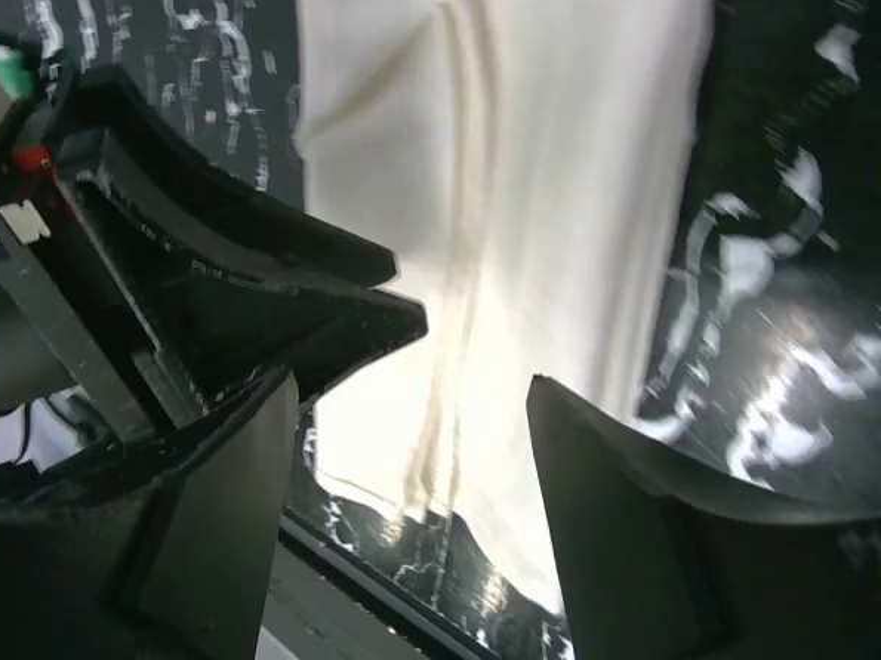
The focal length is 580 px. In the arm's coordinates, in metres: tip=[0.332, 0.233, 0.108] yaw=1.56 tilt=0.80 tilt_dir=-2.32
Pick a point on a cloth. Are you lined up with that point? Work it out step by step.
Cloth: pixel (498, 126)
Going straight down, the gripper lands at: (563, 288)
Offset right in the image: about -0.031 m
Offset up in the image: about 0.059 m
Image right, in the arm's axes = (cos(yaw), sin(yaw)) = (cos(1.56), sin(1.56)) = (0.011, 1.000)
Image up, in the arm's axes = (-sin(yaw), cos(yaw)) = (-1.000, 0.011)
Move = offset right * image right + offset up * image up = -0.031 * (0.011, 1.000) + 0.059 * (-1.000, 0.011) = (-0.059, -0.030) m
Target = tip + move = (0.332, 0.233) + (-0.059, -0.030) = (0.273, 0.203) m
Length of the move = sqrt((-0.059)^2 + (-0.030)^2) = 0.066 m
Lined up (within 0.02 m)? 0.066 >= 0.02, so no
